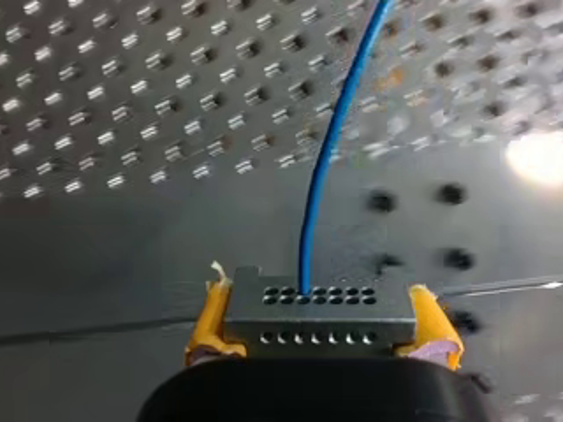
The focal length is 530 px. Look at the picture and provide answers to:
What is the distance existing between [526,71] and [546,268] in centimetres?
8.7

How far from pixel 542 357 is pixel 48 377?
235mm

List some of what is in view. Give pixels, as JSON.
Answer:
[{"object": "blue cable", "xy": [329, 150]}, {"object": "grey connector", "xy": [321, 308]}]

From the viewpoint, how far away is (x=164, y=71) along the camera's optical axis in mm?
239

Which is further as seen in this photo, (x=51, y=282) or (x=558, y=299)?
(x=51, y=282)

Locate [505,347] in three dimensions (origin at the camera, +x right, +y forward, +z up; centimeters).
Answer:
(10.4, 23.8, -6.3)

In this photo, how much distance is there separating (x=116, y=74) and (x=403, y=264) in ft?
0.51

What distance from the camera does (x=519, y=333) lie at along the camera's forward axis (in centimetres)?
23.7

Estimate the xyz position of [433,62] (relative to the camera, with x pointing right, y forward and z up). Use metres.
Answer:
(0.066, 0.228, 0.064)

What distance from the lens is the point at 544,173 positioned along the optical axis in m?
0.23

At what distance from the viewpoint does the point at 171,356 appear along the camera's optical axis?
25.5 centimetres

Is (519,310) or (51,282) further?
(51,282)

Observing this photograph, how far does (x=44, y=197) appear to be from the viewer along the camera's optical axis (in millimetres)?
251

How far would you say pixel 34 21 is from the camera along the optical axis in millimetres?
243

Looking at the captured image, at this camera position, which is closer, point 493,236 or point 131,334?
point 493,236

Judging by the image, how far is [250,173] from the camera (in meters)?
0.24

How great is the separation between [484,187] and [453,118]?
3.4 centimetres

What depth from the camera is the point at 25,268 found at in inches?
10.09
